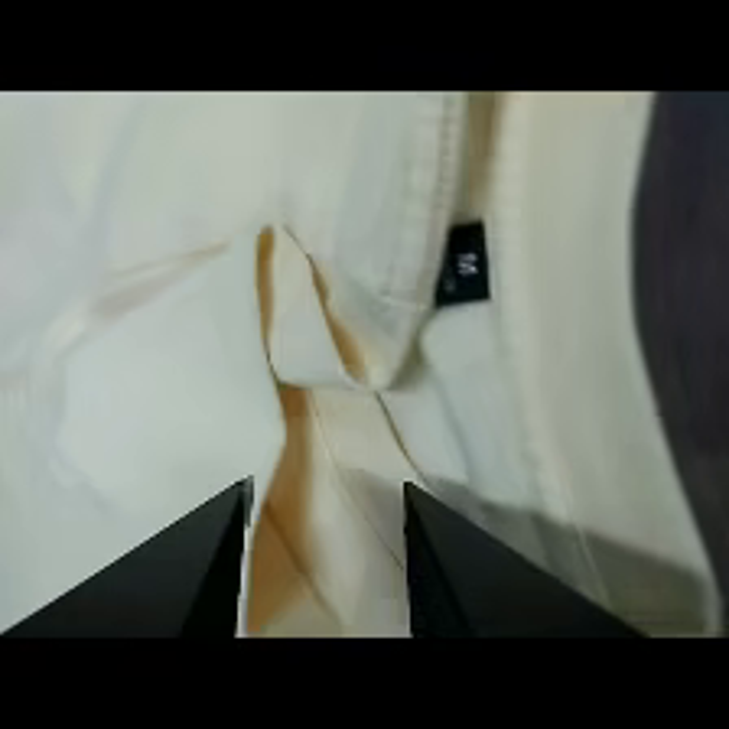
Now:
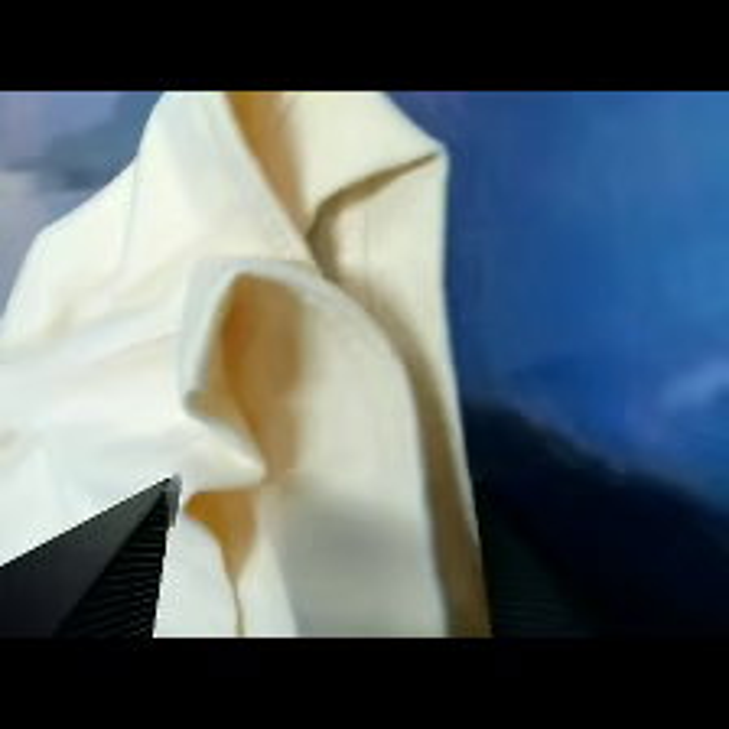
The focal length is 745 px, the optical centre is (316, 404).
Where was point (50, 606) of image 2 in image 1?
on the gripper
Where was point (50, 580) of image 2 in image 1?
on the gripper
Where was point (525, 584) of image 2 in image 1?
on the gripper
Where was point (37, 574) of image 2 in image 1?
on the gripper
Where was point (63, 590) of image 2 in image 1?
on the gripper
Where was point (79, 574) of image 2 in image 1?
on the gripper
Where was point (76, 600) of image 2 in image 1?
on the gripper
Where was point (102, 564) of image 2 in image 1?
on the gripper
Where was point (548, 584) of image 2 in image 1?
on the gripper
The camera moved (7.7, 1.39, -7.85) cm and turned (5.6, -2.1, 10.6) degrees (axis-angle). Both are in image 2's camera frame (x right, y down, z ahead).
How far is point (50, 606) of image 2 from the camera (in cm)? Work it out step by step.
In image 1: it moves with the camera, so can't triangulate
Depth ~ 13.1 cm
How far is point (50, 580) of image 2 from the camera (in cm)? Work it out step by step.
In image 1: it moves with the camera, so can't triangulate
Depth ~ 13.9 cm
